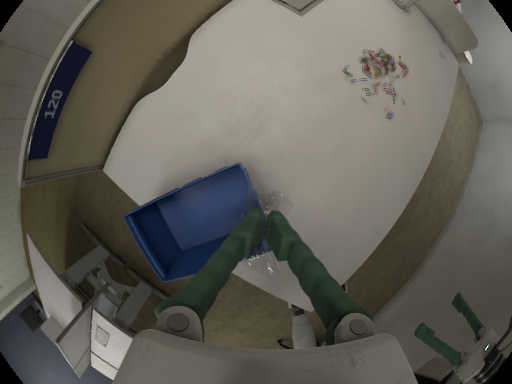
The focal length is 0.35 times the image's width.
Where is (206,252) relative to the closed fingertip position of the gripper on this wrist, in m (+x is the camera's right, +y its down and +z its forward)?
(-0.112, 0.096, 0.184)

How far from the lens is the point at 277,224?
0.149 metres

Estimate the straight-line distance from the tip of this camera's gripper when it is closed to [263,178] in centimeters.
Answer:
22.0

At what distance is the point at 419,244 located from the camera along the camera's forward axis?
1.322 m

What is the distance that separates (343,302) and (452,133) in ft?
8.110

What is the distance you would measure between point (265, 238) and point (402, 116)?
1.678 ft

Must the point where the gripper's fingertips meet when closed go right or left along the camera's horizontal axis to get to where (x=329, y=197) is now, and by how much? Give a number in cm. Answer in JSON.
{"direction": "right", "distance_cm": 16.3}

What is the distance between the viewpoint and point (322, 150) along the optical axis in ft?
1.233

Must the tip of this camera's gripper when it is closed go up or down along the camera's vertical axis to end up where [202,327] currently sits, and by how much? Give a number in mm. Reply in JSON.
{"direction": "down", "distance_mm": 28}

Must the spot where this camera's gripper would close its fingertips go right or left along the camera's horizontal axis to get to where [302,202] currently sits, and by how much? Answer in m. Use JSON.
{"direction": "right", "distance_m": 0.096}

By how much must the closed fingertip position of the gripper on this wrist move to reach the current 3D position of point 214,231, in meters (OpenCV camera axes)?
(-0.103, 0.059, 0.228)

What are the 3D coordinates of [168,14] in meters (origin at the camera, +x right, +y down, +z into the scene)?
(-0.176, -0.356, 0.208)

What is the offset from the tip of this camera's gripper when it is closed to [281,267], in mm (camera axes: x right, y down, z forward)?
(57, 161, 259)

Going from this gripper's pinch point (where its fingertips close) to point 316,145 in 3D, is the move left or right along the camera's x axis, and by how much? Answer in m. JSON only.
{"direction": "right", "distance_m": 0.124}

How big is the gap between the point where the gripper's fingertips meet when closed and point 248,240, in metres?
0.043

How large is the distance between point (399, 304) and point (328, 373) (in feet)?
7.857

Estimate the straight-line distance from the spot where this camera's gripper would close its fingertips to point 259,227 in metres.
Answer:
0.020

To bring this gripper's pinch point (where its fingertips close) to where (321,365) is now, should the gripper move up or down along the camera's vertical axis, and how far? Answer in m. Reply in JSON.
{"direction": "down", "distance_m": 0.021}

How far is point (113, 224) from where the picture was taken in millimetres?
1165

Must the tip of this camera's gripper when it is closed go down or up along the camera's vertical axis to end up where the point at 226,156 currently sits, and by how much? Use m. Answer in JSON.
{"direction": "up", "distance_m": 0.106}
